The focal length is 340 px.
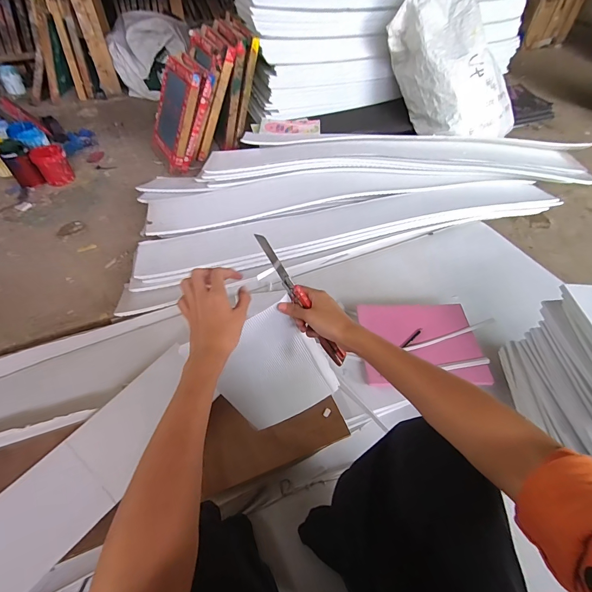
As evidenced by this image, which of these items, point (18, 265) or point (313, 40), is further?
point (313, 40)

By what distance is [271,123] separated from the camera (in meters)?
1.530

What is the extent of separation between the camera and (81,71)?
1.928m

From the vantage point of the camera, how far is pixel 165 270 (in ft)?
3.671

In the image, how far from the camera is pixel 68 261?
115.7 cm

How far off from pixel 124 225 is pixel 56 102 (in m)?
1.345

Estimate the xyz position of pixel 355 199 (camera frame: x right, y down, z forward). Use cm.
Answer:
(22.1, -35.6, 125.2)

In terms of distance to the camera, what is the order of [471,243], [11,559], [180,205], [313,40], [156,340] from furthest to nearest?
[313,40] > [180,205] > [471,243] > [156,340] > [11,559]

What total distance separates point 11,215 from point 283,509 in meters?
1.471

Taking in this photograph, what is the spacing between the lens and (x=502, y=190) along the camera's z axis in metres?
1.264

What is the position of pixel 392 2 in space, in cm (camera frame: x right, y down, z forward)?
(37.1, -113.0, 130.6)

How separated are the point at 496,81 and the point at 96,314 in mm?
1722

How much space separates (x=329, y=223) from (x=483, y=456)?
3.451 ft

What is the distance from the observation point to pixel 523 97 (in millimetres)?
1704

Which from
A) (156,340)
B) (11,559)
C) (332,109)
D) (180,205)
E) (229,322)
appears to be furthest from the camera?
(332,109)

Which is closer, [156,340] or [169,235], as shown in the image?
[156,340]

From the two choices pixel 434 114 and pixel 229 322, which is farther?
pixel 434 114

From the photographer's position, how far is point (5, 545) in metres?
0.544

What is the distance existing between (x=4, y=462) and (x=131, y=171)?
125.2cm

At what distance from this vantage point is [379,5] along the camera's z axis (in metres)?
1.313

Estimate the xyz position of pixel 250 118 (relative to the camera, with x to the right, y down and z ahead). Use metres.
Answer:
(-0.214, -0.829, 1.582)

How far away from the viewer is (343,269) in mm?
1075

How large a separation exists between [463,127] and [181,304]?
1.477 metres
